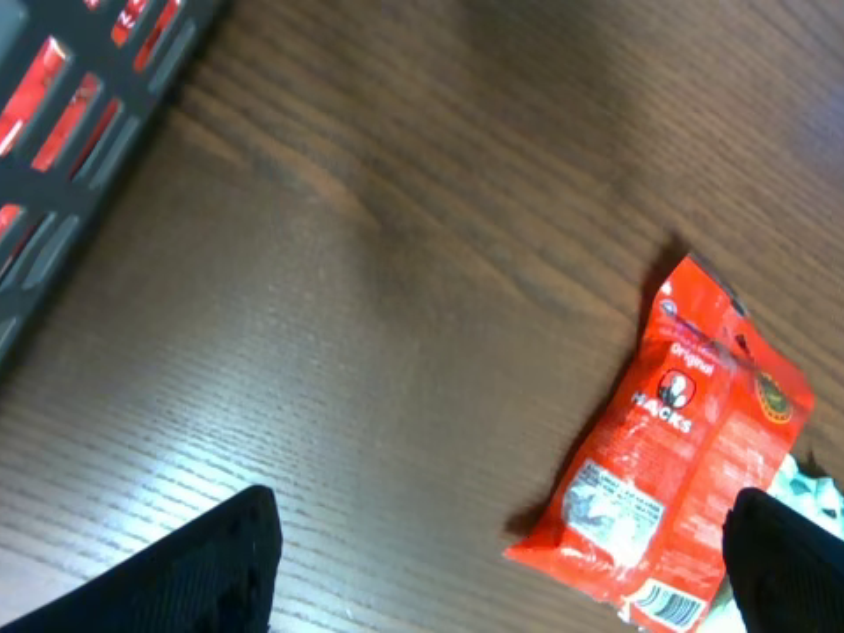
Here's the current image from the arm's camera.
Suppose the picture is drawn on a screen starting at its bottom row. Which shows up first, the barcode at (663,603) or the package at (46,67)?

the barcode

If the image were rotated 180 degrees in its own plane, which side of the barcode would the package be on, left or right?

right

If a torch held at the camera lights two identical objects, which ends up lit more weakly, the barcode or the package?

the barcode

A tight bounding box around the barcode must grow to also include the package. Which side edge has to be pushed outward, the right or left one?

left

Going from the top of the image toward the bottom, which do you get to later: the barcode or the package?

the barcode

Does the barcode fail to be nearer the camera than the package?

yes

